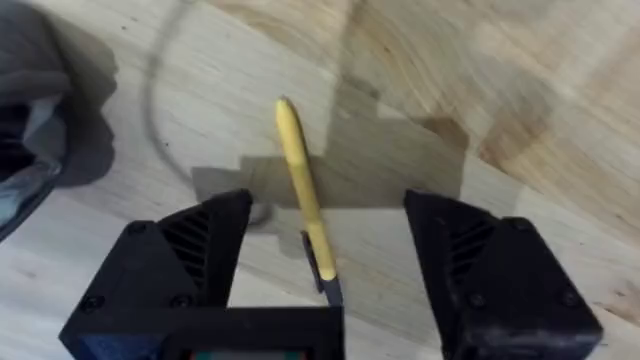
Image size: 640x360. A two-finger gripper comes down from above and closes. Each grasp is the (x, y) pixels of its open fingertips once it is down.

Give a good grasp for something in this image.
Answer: [[286, 219], [341, 210]]

